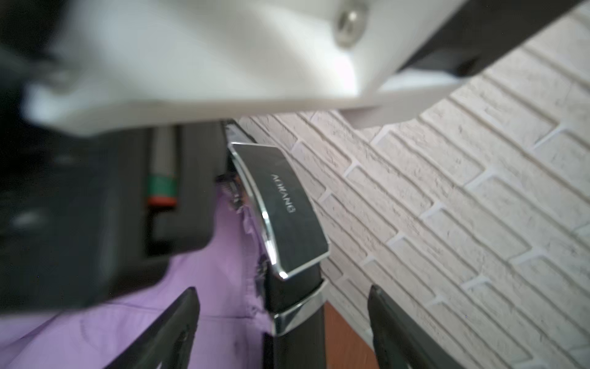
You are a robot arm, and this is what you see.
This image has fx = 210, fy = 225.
Which one is less deep in the scene, the spot at [366, 145] or the spot at [466, 122]? Tell me briefly. Going with the spot at [466, 122].
Could you figure out which of the spot at [483, 218] and the spot at [335, 269] is farther away? Tell me briefly. The farther one is the spot at [335, 269].
What is the depth value of the spot at [438, 199]? Tell me briefly. 392 mm from the camera.
The spot at [404, 307] is how far from the camera? Tell me briefly. Around 494 mm.
is the spot at [182, 319] closer than 30 mm to the camera
Answer yes or no. No.
The spot at [182, 319] from the spot at [404, 307], distance? Tell me briefly. Just about 581 mm.
